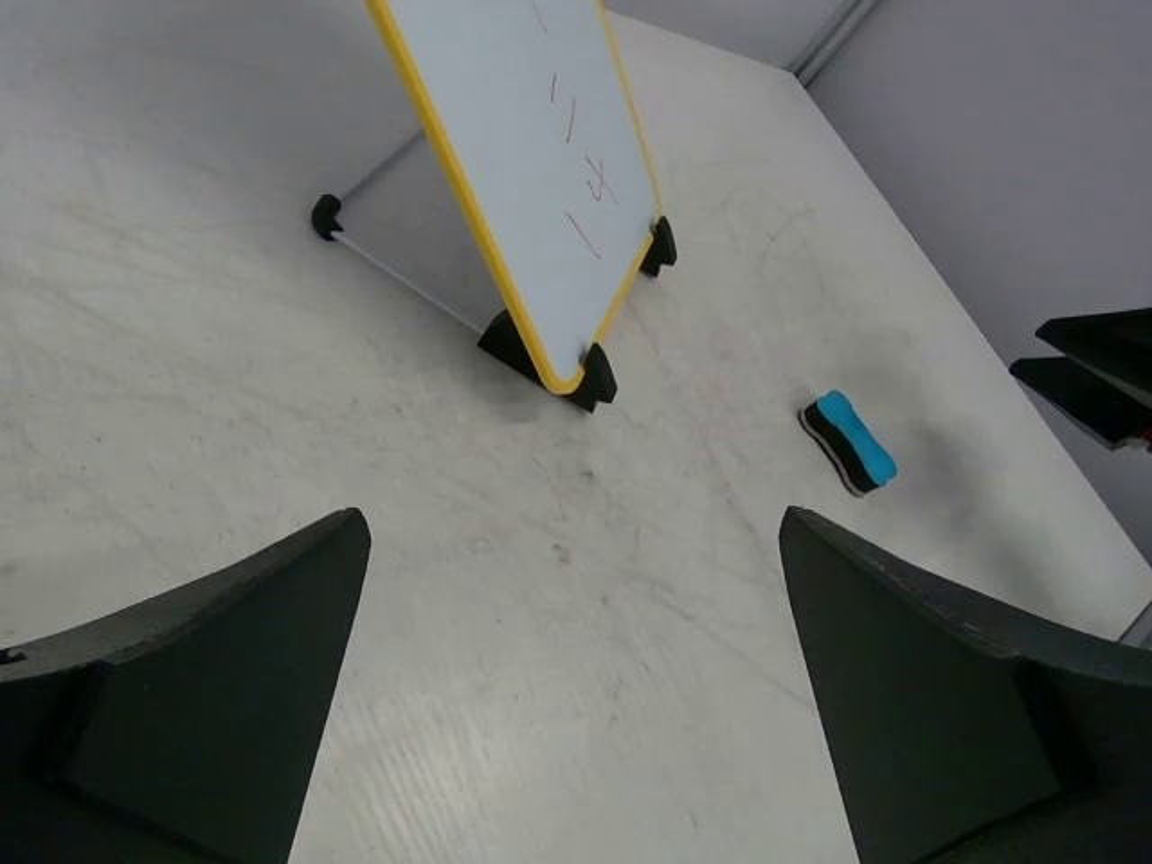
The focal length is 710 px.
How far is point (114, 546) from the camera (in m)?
0.237
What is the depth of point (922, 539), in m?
0.500
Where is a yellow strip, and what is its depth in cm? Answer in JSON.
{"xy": [425, 108], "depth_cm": 25.9}
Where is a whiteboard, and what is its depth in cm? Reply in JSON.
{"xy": [517, 89], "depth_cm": 31.9}
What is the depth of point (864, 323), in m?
0.631
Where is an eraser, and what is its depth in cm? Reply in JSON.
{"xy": [866, 467], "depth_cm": 46.9}
